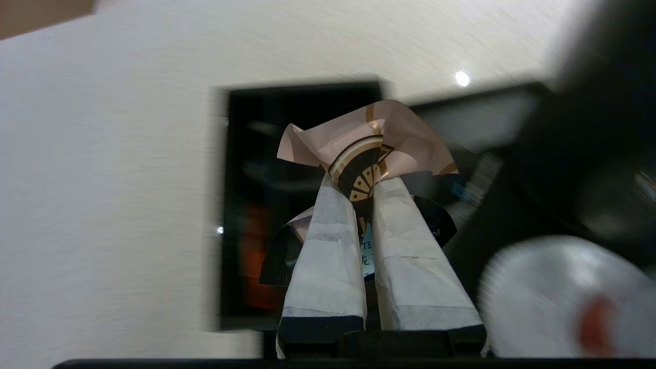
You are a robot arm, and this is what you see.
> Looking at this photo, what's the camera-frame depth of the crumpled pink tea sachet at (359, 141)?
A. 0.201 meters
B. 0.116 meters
B
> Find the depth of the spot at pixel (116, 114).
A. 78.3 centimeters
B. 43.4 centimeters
B
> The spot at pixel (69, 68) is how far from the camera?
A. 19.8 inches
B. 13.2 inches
A
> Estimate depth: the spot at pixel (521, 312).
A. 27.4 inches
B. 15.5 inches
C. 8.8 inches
C
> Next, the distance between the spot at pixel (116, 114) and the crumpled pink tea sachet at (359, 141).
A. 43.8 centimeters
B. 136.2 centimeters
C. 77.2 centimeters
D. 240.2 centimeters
A
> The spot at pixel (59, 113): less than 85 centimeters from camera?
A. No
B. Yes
B
